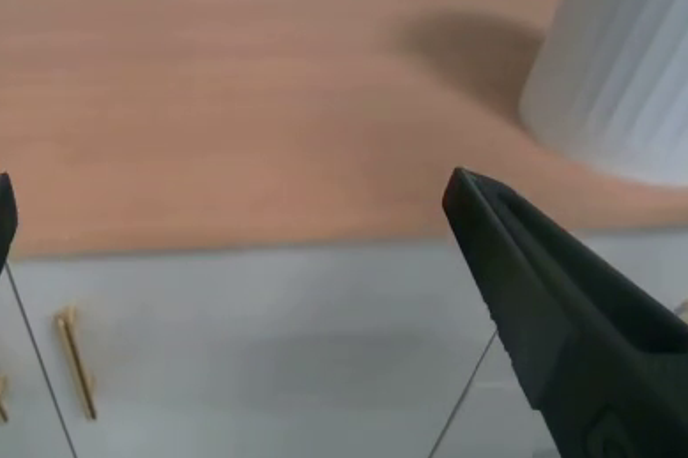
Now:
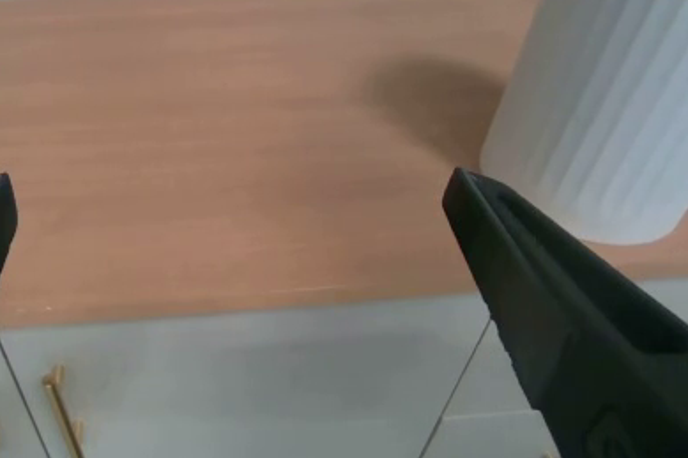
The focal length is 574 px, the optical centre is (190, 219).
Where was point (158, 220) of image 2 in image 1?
[178, 157]
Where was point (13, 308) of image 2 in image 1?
[28, 237]
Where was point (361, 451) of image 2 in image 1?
[384, 420]
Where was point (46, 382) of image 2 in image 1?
[59, 319]
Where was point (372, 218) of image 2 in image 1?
[404, 159]
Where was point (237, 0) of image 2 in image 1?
out of view
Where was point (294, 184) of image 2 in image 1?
[321, 127]
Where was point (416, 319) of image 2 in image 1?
[450, 262]
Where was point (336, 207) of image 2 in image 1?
[366, 148]
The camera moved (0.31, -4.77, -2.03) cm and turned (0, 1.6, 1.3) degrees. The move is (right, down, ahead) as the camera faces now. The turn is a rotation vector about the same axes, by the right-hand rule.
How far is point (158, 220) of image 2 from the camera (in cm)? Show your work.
Match in image 1: (178, 157)
Lens distortion: small
With the camera's turn undone = (178, 157) rotated by (0, -1.6, -1.3) degrees = (161, 157)
Shift in y = 157 - 220 = -63 px
Pixels from centre = 157 - 219 = -62 px
Depth = (focal length * move down - pixels from centre * move ahead) / shift = (574 * (-4.77) - (-62) * (-2.03)) / (-63) = (-2737.98 - 125.86) / (-63) = -2863.84 / (-63) = 45.5 cm
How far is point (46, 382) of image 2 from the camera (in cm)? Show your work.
Match in image 1: (59, 319)
Lens distortion: small
With the camera's turn undone = (59, 319) rotated by (0, -1.6, -1.3) degrees = (44, 323)
Shift in y = 323 - 382 = -59 px
Pixels from centre = 323 - 219 = 104 px
Depth = (focal length * move down - pixels from centre * move ahead) / shift = (574 * (-4.77) - 104 * (-2.03)) / (-59) = (-2737.98 - (-211.12)) / (-59) = -2526.86 / (-59) = 42.8 cm
